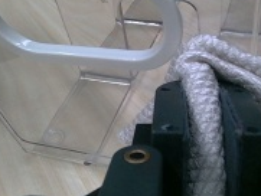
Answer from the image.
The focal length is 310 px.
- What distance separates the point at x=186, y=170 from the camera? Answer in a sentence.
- The point at x=186, y=170 has a depth from the camera of 8.0 centimetres.
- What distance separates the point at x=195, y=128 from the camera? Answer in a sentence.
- The point at x=195, y=128 has a depth from the camera of 8.7 centimetres.
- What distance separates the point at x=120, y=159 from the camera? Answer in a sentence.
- The point at x=120, y=159 has a depth from the camera of 7.1 centimetres.
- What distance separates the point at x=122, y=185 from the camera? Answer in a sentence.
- The point at x=122, y=185 has a depth from the camera of 6.2 centimetres.
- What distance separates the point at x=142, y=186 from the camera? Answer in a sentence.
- The point at x=142, y=186 has a depth from the camera of 6.1 centimetres.
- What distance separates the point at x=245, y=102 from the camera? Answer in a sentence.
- The point at x=245, y=102 has a depth from the camera of 8.4 centimetres.
